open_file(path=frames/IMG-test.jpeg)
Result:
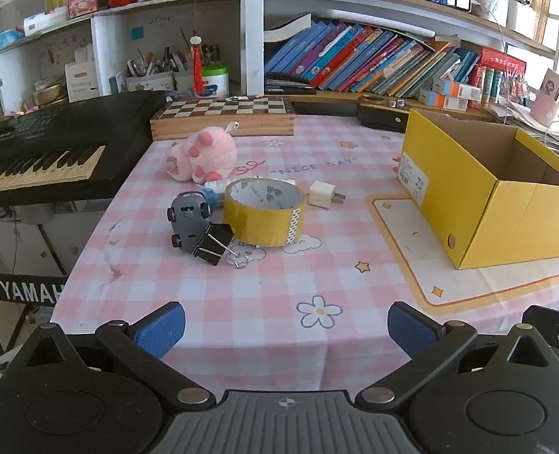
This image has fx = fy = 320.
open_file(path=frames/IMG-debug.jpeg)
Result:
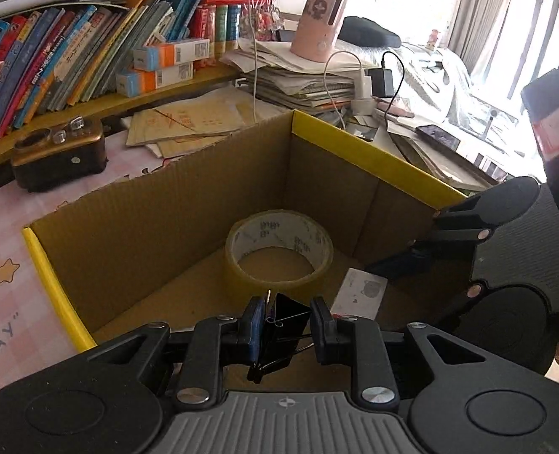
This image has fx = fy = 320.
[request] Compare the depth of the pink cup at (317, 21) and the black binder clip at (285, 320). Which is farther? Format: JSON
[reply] {"result": "pink cup"}
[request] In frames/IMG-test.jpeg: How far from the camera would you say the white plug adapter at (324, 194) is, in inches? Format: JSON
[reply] {"result_in": 15.5}
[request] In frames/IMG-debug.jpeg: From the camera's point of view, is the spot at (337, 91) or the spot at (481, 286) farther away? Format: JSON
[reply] {"result": "spot at (337, 91)"}
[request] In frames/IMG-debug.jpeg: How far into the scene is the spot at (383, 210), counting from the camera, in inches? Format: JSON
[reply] {"result_in": 10.1}
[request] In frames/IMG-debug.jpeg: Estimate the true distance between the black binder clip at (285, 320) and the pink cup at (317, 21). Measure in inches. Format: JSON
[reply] {"result_in": 23.1}
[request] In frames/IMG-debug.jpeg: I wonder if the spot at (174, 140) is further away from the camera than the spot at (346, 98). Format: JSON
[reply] {"result": false}
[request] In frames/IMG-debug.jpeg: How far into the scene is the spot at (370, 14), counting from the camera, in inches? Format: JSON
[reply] {"result_in": 52.2}
